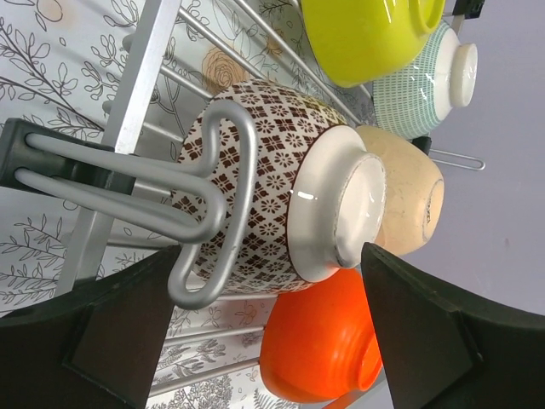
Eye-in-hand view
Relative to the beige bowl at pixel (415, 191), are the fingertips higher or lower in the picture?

Lower.

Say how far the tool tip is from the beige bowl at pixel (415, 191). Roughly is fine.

Roughly 0.13 m.

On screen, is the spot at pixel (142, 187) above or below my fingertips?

Above.

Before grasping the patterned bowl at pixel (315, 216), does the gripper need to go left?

No.

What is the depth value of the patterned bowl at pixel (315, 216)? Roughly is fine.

Roughly 0.12 m.

